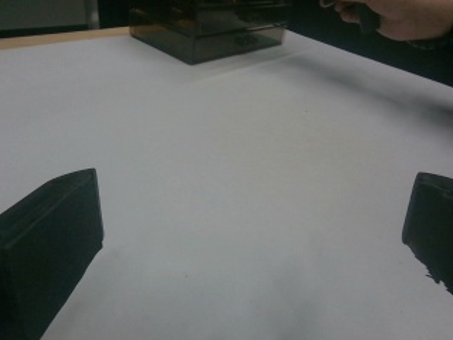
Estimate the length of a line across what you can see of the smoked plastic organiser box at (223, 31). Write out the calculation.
Actual span ~ 25.3 cm
Opposite edges: (130, 31), (283, 31)
Span in pixels = 283 - 130 = 153 px
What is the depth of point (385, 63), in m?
0.57
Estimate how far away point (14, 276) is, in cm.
5.6
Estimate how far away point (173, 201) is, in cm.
20.7
